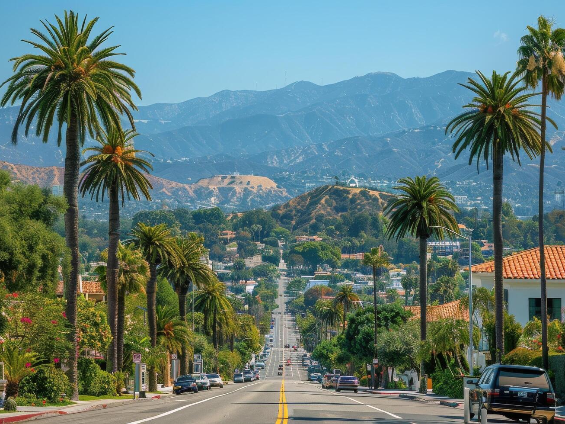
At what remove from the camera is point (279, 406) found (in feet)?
110

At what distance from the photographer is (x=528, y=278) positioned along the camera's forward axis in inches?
2331

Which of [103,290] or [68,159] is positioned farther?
[103,290]

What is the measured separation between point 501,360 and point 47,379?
2382 centimetres

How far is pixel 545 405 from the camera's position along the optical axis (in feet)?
77.8

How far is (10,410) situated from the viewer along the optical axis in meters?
30.2

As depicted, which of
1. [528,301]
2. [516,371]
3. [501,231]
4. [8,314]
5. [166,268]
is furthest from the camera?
[166,268]

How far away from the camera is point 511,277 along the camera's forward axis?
59301 millimetres

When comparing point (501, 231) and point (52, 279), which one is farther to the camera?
point (501, 231)

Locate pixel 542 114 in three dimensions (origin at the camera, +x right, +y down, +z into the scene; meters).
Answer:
(13.18, -4.94, 40.91)

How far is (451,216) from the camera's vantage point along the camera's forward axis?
6109 centimetres

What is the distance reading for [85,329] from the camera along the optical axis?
52.4 m

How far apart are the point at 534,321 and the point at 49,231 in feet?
103

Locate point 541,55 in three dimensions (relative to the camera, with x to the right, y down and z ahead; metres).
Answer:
(12.40, -7.52, 38.75)

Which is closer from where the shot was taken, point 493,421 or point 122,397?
point 493,421

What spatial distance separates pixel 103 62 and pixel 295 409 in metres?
19.5

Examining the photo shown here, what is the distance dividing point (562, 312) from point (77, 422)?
44084 millimetres

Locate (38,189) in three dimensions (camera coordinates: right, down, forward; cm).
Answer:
(-1136, -106, 3751)

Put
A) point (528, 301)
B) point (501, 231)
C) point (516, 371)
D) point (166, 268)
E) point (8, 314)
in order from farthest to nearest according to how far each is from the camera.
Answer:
point (166, 268) > point (528, 301) > point (501, 231) > point (8, 314) > point (516, 371)

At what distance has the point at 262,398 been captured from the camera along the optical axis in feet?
139

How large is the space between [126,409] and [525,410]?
16.1 metres

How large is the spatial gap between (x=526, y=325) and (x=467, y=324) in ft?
15.5

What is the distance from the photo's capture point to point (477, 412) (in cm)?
2608
